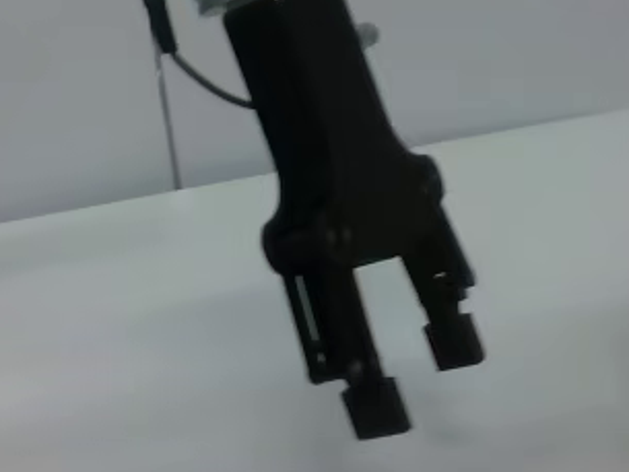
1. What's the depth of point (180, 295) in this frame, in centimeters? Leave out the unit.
71.9
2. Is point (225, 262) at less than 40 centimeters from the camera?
Nope.
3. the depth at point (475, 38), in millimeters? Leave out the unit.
955
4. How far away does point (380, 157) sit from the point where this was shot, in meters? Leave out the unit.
0.424
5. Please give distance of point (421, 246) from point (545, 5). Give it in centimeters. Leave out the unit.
55.9
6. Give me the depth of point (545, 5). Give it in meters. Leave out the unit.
0.959
